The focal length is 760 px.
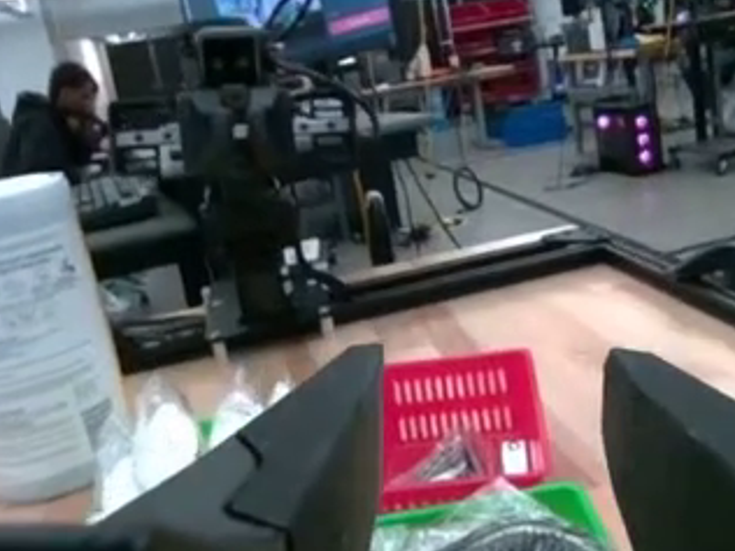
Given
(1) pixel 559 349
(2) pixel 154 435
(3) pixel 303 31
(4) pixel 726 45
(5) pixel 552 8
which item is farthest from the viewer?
(5) pixel 552 8

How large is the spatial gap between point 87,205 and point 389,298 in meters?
0.658

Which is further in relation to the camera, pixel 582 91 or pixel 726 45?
pixel 582 91

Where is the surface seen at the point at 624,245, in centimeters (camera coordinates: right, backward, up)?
(28.4, -81.3, 3.3)

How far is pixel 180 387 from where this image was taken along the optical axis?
0.704 meters

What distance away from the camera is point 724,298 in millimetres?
623

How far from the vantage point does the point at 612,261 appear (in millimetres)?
800

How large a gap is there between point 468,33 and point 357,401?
5.961 meters

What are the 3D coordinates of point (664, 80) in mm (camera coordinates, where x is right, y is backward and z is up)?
(2311, -5648, 1519)

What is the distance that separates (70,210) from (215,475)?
1.689 feet

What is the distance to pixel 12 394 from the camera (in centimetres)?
52.3

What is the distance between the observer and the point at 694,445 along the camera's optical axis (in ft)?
0.245

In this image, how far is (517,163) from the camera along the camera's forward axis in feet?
19.001

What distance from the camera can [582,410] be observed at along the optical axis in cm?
52.4

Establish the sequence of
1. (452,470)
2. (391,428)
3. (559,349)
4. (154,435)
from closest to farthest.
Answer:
(154,435) → (452,470) → (391,428) → (559,349)

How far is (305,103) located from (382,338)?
24.6 centimetres

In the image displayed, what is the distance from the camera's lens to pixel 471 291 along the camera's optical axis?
0.805 m

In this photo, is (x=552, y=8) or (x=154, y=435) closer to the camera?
(x=154, y=435)

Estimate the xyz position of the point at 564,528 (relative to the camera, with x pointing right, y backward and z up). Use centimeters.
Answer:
(7.5, -28.4, -9.6)

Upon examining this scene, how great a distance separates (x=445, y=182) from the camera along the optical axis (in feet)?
17.528

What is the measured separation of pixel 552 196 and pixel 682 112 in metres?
1.479

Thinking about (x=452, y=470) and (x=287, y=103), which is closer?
(x=452, y=470)

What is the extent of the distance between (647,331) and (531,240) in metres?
0.285
